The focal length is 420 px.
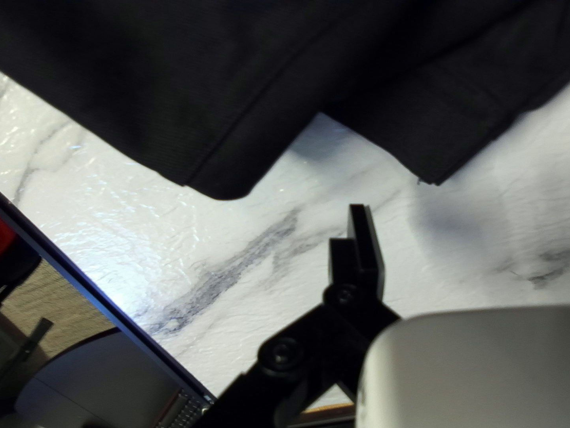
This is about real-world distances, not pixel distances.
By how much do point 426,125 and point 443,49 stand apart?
0.092 feet

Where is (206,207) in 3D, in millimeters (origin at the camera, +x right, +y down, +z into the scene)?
(-39, -3, 212)

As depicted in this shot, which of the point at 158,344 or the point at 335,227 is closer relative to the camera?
the point at 335,227

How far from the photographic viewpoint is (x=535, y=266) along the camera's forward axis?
196mm

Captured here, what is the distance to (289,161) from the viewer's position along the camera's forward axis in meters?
0.189

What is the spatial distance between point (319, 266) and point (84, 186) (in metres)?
0.126

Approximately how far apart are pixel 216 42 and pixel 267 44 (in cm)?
1.5

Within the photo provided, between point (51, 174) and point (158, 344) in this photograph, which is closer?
point (51, 174)

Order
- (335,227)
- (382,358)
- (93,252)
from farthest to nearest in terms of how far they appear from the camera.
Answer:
1. (93,252)
2. (335,227)
3. (382,358)

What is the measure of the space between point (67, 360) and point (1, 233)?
10.18 inches

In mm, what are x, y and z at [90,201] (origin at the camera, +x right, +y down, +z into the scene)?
(-100, -6, 223)

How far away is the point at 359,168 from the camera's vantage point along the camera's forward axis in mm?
184

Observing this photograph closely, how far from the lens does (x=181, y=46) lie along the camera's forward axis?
0.121 metres

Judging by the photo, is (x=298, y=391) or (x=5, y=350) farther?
(x=5, y=350)

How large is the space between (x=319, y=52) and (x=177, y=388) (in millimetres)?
281

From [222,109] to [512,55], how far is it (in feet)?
0.339

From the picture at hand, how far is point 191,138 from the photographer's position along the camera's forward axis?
126 mm

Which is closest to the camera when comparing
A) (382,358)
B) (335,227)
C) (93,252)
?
(382,358)

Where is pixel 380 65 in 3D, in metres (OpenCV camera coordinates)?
(0.035, -0.054, 0.150)

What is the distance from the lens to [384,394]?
64 millimetres

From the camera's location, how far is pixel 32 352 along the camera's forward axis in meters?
1.917

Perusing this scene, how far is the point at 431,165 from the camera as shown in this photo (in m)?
0.166

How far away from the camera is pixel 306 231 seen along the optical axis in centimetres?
21.0
